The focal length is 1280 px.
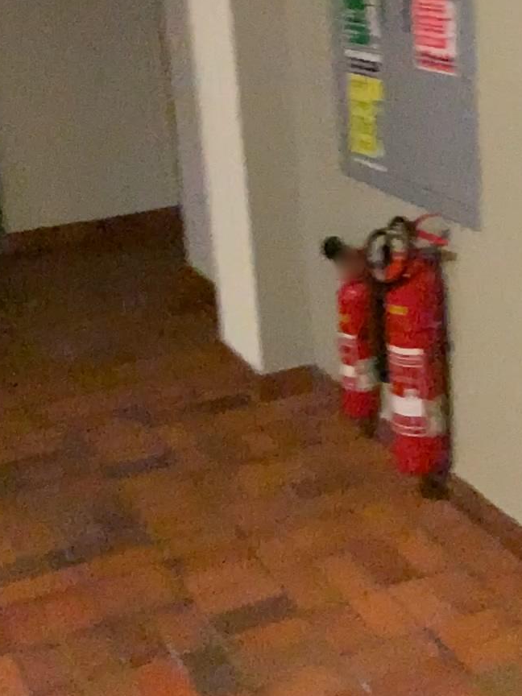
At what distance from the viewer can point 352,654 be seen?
2783 millimetres

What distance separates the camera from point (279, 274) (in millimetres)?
4036

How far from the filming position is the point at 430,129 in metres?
3.09

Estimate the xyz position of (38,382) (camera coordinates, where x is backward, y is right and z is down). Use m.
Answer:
(-4.43, -0.75, 0.11)

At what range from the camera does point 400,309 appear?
127 inches

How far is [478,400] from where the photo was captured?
3.13 m

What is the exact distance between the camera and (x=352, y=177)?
363 cm

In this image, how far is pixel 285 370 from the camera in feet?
13.7

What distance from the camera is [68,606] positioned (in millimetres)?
3067

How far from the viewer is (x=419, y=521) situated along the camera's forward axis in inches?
130
